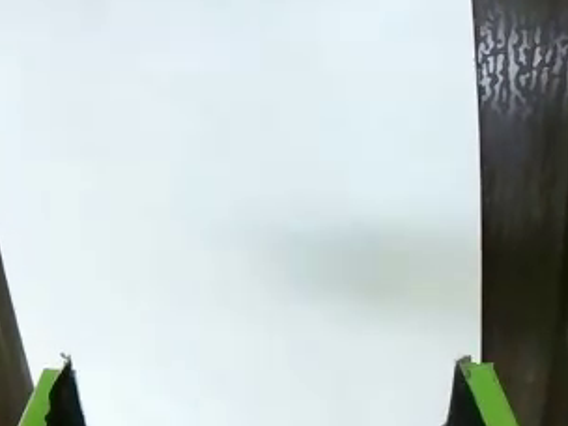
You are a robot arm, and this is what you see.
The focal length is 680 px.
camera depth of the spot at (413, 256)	7.8 inches.
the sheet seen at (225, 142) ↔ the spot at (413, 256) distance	2.8 inches.
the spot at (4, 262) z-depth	11.6 inches.
